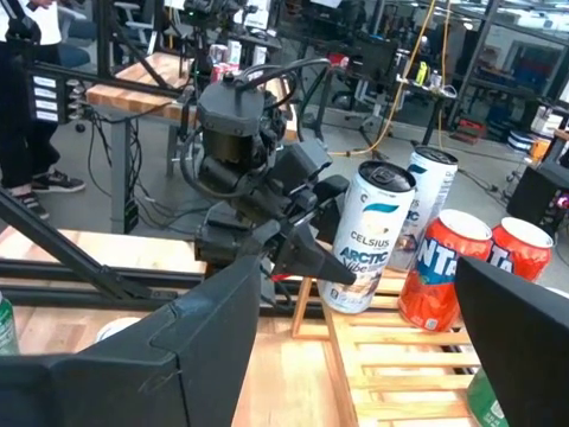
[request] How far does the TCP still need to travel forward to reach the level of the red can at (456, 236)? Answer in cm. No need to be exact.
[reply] 23cm
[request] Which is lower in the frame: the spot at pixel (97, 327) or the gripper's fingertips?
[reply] The spot at pixel (97, 327)
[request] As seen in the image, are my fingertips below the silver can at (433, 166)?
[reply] Yes
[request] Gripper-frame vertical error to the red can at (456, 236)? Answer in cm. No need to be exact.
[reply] Down by 9cm
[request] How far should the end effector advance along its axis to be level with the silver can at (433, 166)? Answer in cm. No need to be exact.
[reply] 33cm
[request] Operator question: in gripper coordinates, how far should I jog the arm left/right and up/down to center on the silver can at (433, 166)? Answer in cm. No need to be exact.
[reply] Right by 10cm, then down by 5cm
